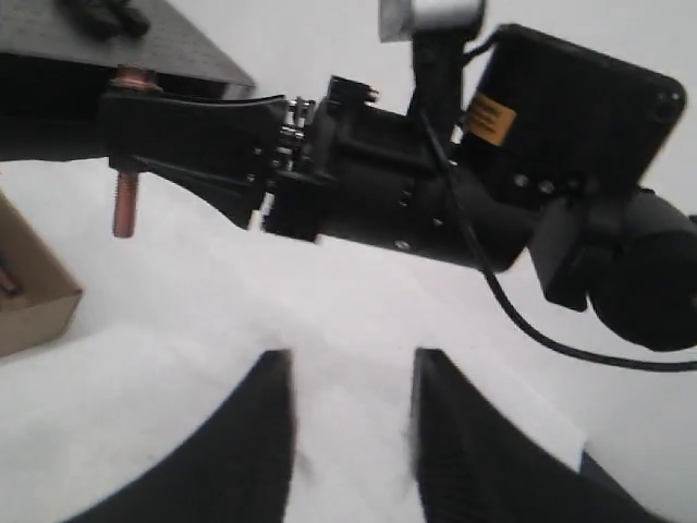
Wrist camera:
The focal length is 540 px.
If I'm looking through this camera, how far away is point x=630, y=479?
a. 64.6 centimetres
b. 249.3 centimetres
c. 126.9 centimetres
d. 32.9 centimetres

a.

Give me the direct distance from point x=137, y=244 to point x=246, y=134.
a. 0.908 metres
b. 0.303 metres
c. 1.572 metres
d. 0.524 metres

b.

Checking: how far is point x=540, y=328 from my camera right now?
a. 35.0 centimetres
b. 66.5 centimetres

b.

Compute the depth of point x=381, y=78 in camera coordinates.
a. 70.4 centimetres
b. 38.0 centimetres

a.

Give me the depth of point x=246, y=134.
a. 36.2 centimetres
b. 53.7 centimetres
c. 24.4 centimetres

c.

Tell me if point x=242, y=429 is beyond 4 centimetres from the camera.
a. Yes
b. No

a.

